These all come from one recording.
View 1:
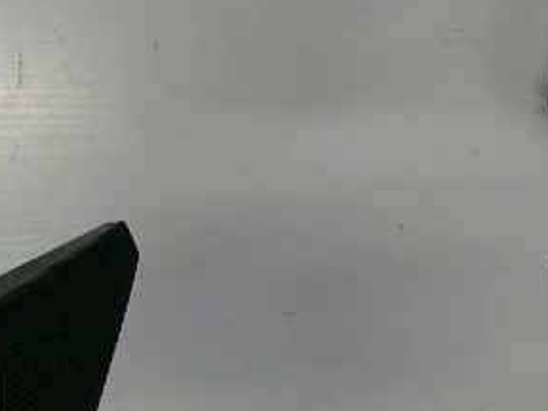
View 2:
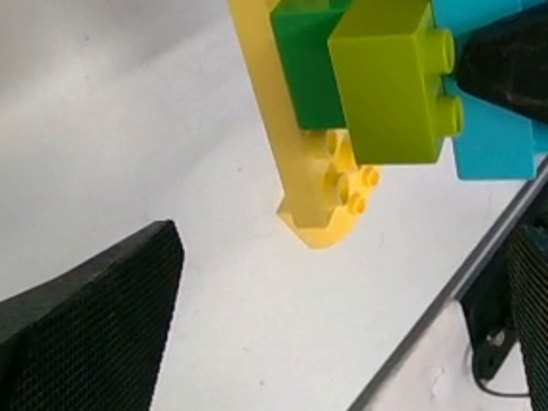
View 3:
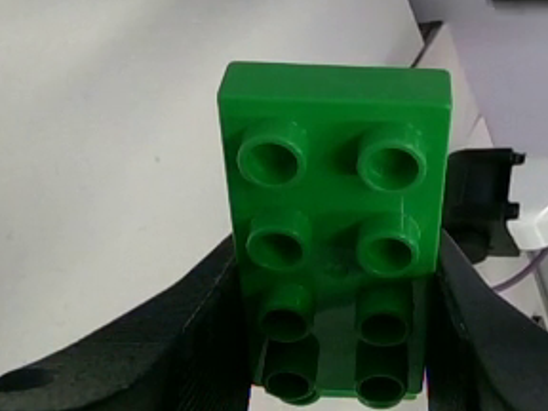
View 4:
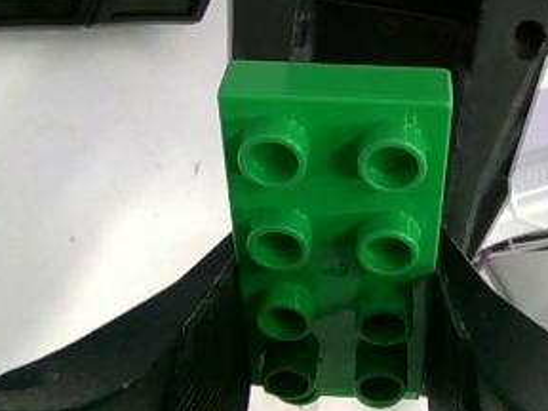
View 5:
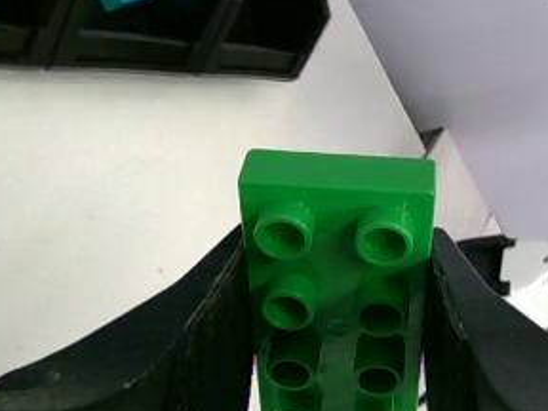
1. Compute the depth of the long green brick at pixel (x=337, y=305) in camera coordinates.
About 12.8 cm
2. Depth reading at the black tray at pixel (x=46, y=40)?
About 43.9 cm
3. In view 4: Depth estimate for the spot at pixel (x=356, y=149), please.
About 10.5 cm
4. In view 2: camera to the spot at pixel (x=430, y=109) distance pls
About 14.9 cm
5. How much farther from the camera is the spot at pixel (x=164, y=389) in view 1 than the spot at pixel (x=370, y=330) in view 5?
26.6 cm
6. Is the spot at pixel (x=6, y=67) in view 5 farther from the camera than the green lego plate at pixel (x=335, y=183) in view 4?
Yes
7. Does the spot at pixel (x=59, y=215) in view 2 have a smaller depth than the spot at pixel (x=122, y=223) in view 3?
Yes
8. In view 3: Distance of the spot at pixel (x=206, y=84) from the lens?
About 51.6 cm
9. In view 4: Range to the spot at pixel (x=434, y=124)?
About 10.2 cm
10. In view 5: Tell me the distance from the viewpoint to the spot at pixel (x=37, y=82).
About 48.0 cm
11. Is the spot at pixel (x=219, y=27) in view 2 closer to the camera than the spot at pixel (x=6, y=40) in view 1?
Yes
